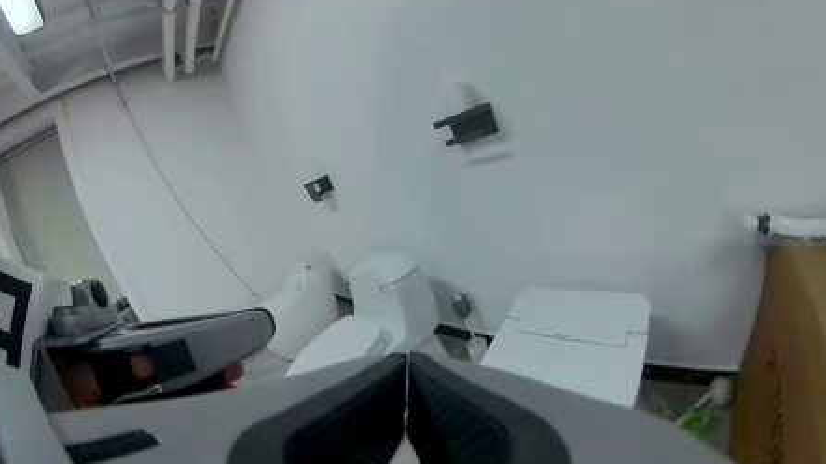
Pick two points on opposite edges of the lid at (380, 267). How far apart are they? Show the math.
Actual size ≈ 22.2 cm
Endpoints: (358, 264), (410, 272)
Size in the image = sqrt((410 - 358)^2 + (272 - 264)^2) = 53 px
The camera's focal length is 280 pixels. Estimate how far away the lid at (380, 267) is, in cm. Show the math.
Distance = focal length * actual size / size in the image = 280 * 22.2 / 53 = 117.3 cm
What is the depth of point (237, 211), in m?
2.460
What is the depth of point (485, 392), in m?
0.075
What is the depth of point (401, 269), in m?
1.187
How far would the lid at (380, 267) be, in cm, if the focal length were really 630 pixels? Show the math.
Distance = focal length * actual size / size in the image = 630 * 22.2 / 53 = 263.9 cm
